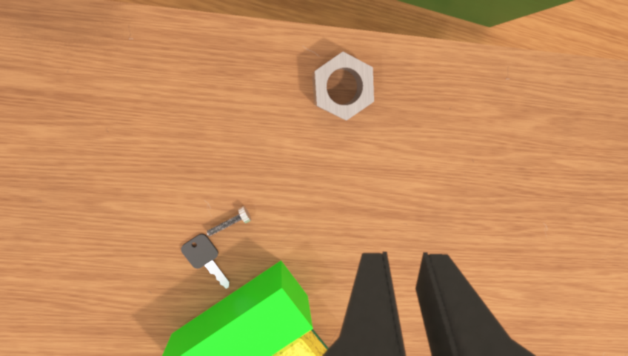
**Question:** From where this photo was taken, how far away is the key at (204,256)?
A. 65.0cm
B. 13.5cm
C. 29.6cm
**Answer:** C

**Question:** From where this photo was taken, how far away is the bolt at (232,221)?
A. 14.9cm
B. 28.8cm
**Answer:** B

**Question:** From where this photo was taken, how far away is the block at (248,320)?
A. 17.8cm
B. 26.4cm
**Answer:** B

